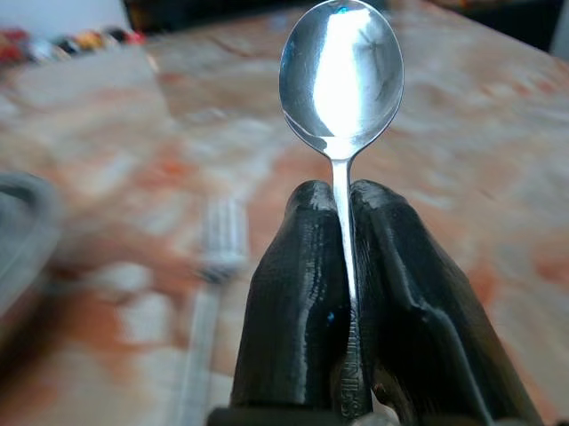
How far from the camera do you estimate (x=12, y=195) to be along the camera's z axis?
0.190m

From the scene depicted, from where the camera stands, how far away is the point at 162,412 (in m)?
0.136

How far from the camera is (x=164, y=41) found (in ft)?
2.575

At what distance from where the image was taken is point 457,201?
8.27 inches

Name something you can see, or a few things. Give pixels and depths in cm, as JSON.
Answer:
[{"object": "spoon", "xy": [341, 74], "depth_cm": 11.3}]

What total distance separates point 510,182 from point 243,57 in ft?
1.464

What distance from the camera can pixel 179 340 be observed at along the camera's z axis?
0.161m

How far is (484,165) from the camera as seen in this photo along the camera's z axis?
0.234 metres

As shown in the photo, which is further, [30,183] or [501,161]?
[501,161]

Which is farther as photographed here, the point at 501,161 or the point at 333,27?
the point at 501,161

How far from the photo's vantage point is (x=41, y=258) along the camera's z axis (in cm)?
16.4

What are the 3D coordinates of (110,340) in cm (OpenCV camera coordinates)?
(-8.1, 6.1, 16.6)

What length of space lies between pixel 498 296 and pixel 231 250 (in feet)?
0.428

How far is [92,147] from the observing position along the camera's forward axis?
355mm

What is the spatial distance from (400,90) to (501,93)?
0.262 meters

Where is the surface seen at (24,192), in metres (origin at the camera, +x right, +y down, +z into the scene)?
(-0.139, -0.009, 0.190)

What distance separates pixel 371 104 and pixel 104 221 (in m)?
0.209

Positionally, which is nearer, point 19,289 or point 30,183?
point 19,289
